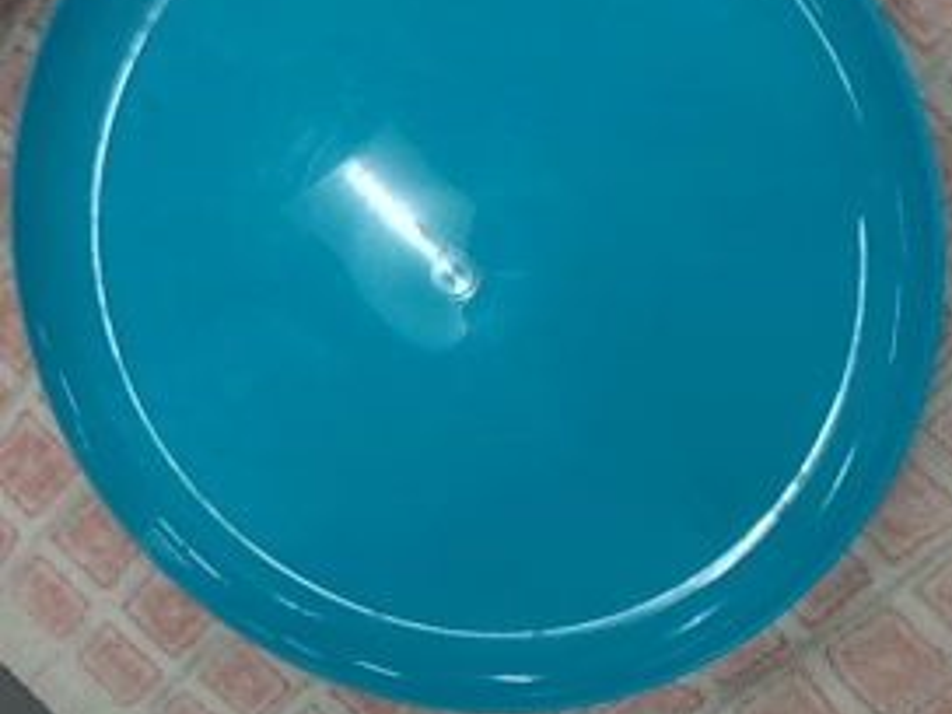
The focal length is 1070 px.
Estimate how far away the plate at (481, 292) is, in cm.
20.6
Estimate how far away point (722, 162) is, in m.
0.191
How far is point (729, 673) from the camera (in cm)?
21.3
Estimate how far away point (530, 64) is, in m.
0.194
